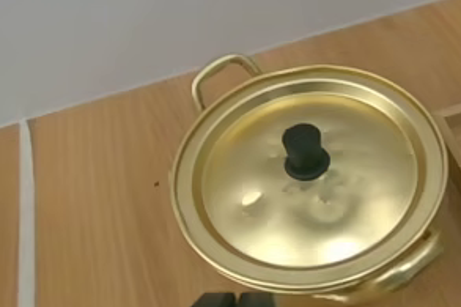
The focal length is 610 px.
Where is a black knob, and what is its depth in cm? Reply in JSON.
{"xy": [304, 153], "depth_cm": 35.1}
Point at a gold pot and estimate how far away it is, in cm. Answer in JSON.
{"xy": [310, 183], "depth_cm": 36.2}
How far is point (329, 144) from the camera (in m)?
0.379
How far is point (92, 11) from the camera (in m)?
0.479
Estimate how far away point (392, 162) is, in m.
0.371
